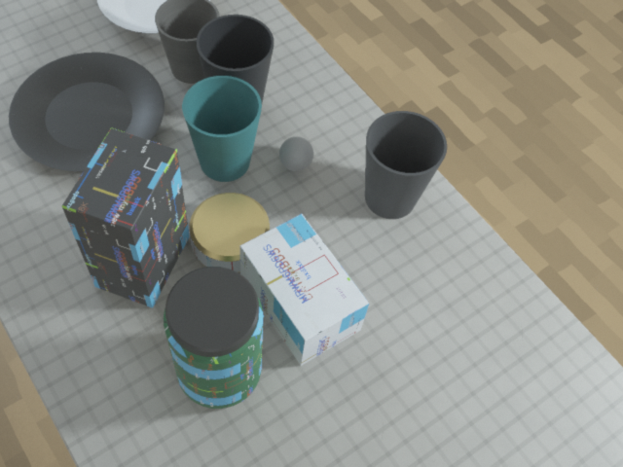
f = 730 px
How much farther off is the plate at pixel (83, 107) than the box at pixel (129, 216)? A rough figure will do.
0.25 metres

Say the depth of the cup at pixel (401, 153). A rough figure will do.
0.82 metres

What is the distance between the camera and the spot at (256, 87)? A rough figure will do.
0.82 metres

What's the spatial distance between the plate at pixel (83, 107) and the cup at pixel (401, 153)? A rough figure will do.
0.38 metres

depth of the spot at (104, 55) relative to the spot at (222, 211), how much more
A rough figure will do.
0.13 metres

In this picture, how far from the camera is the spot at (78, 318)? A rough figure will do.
0.74 metres

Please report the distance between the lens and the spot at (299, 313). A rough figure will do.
0.69 metres

